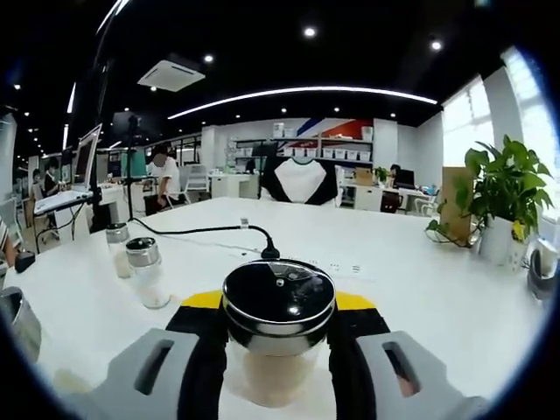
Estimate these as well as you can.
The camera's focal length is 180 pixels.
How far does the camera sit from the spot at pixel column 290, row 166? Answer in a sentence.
Along the camera's viewing axis, the spot at pixel column 290, row 166 is 113.7 cm out.
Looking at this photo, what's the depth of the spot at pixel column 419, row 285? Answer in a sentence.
The picture puts the spot at pixel column 419, row 285 at a depth of 22.9 cm.
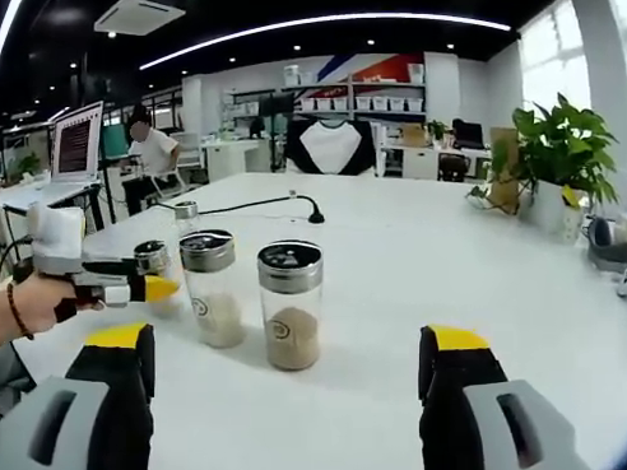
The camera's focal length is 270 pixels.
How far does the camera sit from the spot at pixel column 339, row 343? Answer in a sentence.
Along the camera's viewing axis, the spot at pixel column 339, row 343 is 27.9 cm out.
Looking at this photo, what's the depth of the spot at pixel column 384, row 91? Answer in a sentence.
The picture puts the spot at pixel column 384, row 91 at a depth of 442.8 cm.
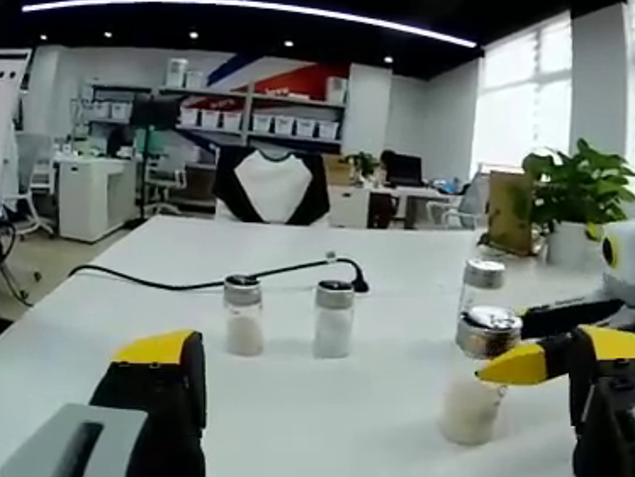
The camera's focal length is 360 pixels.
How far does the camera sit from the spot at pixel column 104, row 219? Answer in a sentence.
Along the camera's viewing axis, the spot at pixel column 104, row 219 is 305.2 cm out.
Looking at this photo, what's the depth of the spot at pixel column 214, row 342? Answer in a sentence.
The picture puts the spot at pixel column 214, row 342 at a depth of 42.7 cm.
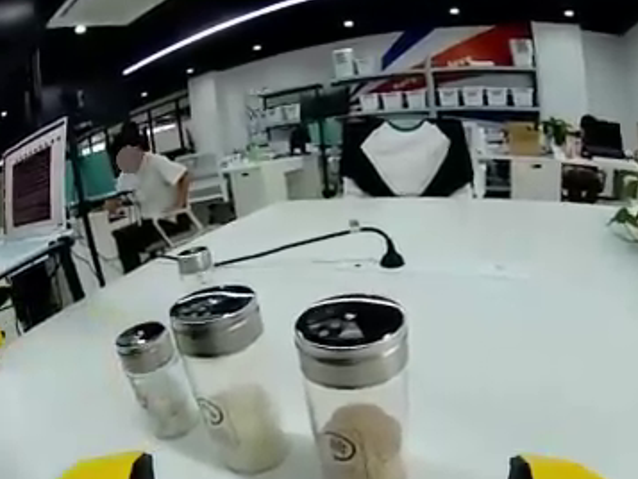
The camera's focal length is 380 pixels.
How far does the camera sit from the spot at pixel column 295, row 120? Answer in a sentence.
Along the camera's viewing axis, the spot at pixel column 295, row 120 is 554.2 cm out.
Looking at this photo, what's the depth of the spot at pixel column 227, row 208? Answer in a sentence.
The picture puts the spot at pixel column 227, row 208 at a depth of 378.0 cm.
